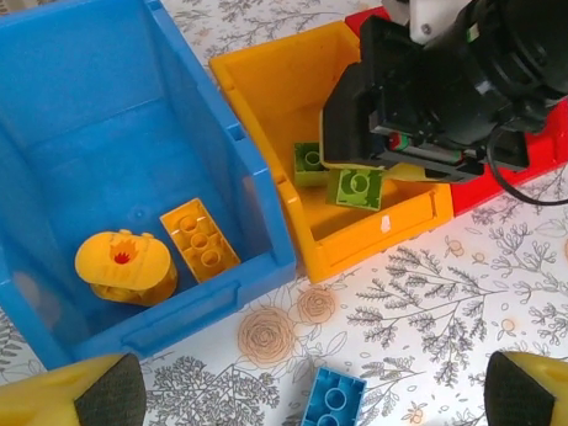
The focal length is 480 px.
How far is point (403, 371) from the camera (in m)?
0.323
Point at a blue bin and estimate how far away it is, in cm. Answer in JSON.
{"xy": [91, 89], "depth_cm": 39.5}
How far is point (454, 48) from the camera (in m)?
0.211
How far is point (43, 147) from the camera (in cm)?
40.1
